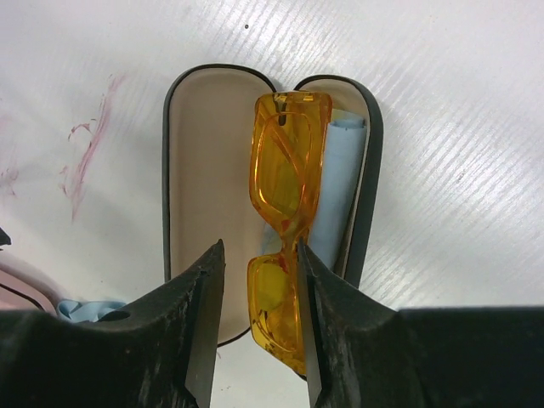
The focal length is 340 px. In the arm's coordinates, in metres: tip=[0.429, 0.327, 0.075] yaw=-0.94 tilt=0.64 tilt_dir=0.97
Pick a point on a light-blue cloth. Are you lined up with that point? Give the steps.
Light-blue cloth: pixel (70, 310)
Where the gripper would land if lowered vertically: (271, 234)
Error right in the image ≈ -0.173 m
Error up in the image ≈ -0.090 m
Image right, in the arm's axes = (cos(yaw), sin(yaw)) = (cos(-0.94), sin(-0.94)) = (0.590, -0.808)
Image up, in the arm's axes = (-sin(yaw), cos(yaw)) = (0.808, 0.590)
Move = error right * image right + error up * image up = -0.173 * (0.590, -0.808) + (-0.090) * (0.808, 0.590) = (-0.175, 0.087) m
Goal = tip + move = (0.429, 0.327) + (-0.175, 0.087) = (0.254, 0.414) m
Length of the move = sqrt((-0.175)^2 + 0.087^2) = 0.195 m
Lined up (within 0.02 m)? 0.195 >= 0.02, so no
